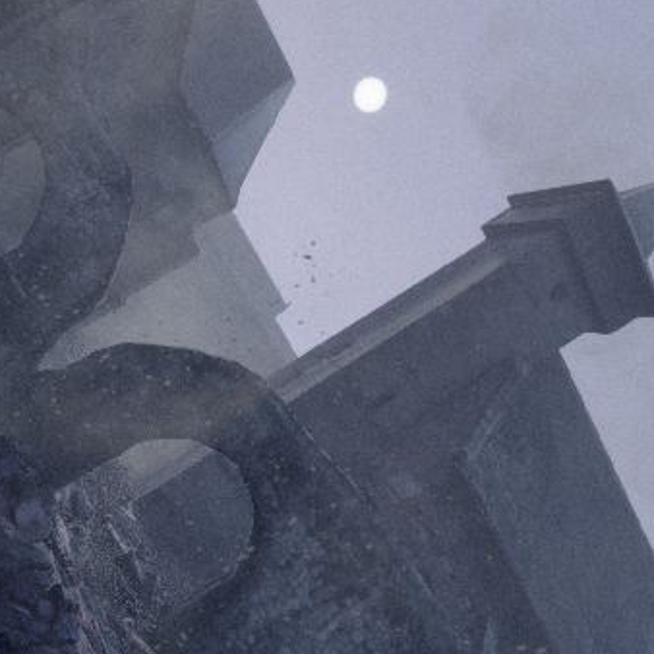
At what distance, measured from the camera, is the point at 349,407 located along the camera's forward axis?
16462mm

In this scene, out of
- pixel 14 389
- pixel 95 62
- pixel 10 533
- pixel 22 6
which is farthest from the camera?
pixel 95 62

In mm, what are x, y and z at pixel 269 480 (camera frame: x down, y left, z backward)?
(2416, 914, -9477)

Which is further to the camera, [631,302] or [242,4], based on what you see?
[242,4]

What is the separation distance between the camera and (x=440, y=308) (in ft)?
56.1

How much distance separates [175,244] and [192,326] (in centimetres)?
1519

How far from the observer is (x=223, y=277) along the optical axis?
40683 millimetres

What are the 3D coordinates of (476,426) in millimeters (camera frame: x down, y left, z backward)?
(2460, -3562, -15304)

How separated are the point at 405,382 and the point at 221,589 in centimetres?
856

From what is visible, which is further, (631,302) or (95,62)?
(631,302)

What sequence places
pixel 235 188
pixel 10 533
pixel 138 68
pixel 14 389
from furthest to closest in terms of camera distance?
pixel 235 188
pixel 138 68
pixel 14 389
pixel 10 533

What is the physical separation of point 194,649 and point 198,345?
2797 cm

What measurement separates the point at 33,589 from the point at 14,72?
7831 mm

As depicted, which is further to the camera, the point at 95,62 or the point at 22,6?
the point at 95,62

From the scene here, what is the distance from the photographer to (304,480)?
962 centimetres

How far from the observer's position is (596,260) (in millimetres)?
18325

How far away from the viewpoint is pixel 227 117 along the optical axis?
69.6ft

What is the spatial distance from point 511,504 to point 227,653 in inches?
359

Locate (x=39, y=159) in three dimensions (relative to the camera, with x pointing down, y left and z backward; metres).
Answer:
(-4.66, 8.09, -16.90)

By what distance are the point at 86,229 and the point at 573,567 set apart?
15779 mm

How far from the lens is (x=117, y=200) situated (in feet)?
32.5

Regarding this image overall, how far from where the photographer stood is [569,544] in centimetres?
1790

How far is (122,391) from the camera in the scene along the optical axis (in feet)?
29.2
